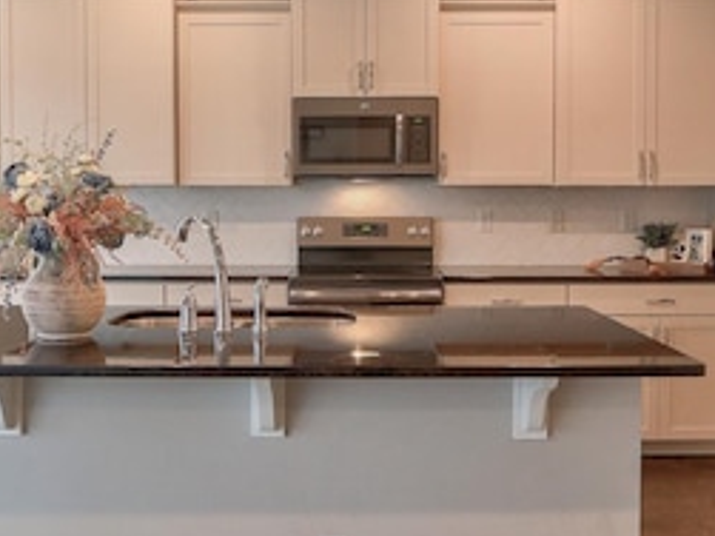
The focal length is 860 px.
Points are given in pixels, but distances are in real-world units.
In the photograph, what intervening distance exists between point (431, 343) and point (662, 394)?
2.48m

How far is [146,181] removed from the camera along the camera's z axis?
4589mm

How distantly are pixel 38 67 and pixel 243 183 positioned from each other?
1236mm

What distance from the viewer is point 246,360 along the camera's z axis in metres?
2.06

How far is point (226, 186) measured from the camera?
478 centimetres

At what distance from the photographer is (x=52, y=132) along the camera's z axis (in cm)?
456

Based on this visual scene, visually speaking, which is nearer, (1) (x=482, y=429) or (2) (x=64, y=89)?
(1) (x=482, y=429)

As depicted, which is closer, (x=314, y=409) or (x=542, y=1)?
(x=314, y=409)

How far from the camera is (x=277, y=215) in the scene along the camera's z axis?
16.1ft

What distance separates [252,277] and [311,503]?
225 cm

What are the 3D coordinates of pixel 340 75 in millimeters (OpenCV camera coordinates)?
(-87, -1016, 4476)

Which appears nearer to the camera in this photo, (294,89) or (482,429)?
(482,429)

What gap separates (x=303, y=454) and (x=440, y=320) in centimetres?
61

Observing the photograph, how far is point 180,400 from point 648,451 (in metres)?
2.97

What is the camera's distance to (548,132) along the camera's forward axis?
454 cm

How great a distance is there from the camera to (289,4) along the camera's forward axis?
4.50 metres

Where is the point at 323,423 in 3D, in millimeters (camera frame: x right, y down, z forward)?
(-90, 415, 2332)

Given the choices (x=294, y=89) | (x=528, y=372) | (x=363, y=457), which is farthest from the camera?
(x=294, y=89)

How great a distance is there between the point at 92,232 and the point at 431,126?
2.49 m

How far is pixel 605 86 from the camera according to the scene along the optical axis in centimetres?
449

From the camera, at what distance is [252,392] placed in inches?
90.1

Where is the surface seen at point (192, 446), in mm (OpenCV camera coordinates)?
(-444, 477, 2349)

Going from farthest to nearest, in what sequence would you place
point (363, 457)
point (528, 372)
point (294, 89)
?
1. point (294, 89)
2. point (363, 457)
3. point (528, 372)
